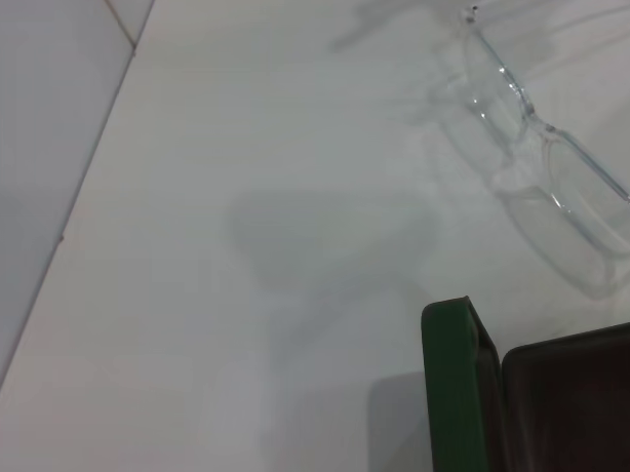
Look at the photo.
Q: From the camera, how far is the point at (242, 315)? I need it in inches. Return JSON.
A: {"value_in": 11.8}
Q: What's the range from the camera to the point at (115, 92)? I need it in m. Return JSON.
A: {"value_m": 0.380}
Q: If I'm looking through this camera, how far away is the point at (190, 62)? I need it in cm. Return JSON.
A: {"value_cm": 39.0}
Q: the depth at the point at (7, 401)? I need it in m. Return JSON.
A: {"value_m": 0.301}
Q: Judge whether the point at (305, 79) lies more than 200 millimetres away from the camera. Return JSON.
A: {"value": true}
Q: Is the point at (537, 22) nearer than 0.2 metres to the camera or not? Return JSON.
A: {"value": false}
